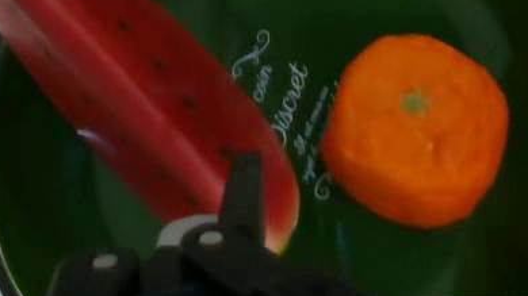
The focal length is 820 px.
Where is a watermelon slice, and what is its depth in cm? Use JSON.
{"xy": [148, 97], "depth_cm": 24.2}
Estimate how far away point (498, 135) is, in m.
0.26
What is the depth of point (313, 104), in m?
0.31
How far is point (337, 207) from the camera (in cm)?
29.7
